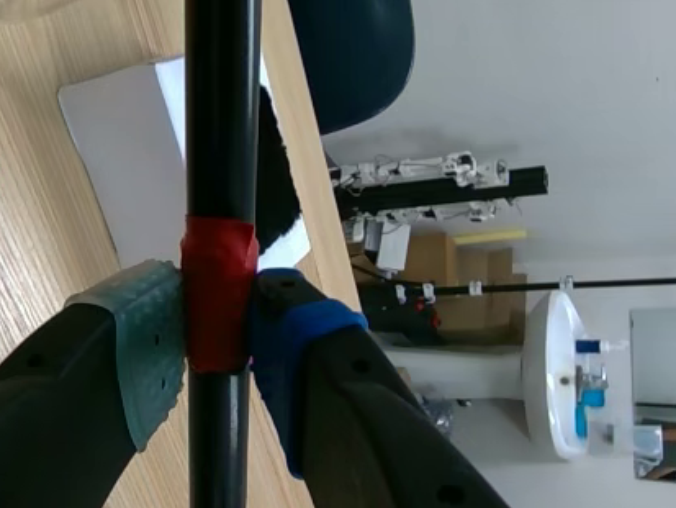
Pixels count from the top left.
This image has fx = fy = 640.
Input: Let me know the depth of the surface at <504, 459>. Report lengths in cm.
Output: 261.2 cm
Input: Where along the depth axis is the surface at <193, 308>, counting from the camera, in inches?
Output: 4.7 in
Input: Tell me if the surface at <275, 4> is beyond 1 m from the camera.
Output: No
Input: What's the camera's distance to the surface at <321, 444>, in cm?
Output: 9.1 cm
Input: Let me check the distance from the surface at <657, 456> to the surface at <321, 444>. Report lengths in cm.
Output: 277.2 cm
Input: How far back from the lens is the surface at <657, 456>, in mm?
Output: 2482 mm
